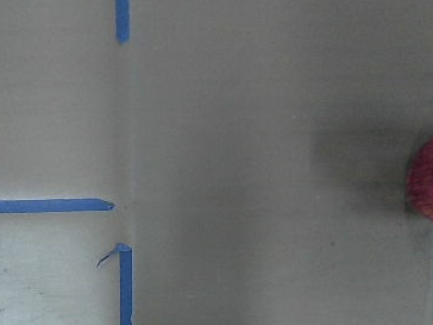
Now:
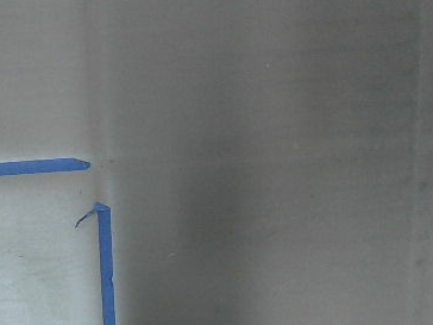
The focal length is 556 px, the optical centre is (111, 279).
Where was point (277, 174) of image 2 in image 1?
[298, 222]
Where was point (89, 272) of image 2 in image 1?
[108, 311]
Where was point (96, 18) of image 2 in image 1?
[126, 64]
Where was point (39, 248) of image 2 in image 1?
[59, 285]
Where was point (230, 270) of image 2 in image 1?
[248, 315]
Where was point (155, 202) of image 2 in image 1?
[176, 245]
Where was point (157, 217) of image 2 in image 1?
[178, 259]
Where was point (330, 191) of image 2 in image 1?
[349, 240]
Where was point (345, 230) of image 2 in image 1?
[363, 279]
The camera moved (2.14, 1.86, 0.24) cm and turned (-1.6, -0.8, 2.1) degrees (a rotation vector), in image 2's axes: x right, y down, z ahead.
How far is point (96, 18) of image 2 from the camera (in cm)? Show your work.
In image 1: (126, 64)
Lens distortion: small
With the camera's turn undone = (126, 64) rotated by (1.6, 0.8, -2.1) degrees = (126, 45)
Parallax in x = 126 - 96 = 30 px
Pixels from centre = 126 - 111 = 15 px
Depth = (focal length * move right - pixels from centre * move ahead) / parallax = (556 * 2.14 - 15 * 0.24) / 30 = (1189.84 - 3.6) / 30 = 1186.24 / 30 = 39.5 cm
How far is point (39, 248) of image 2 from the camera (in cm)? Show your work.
In image 1: (59, 285)
Lens distortion: small
With the camera's turn undone = (59, 285) rotated by (1.6, 0.8, -2.1) degrees = (67, 271)
Parallax in x = 67 - 39 = 28 px
Pixels from centre = 67 - 111 = -44 px
Depth = (focal length * move right - pixels from centre * move ahead) / parallax = (556 * 2.14 - (-44) * 0.24) / 28 = (1189.84 - (-10.56)) / 28 = 1200.4 / 28 = 42.9 cm
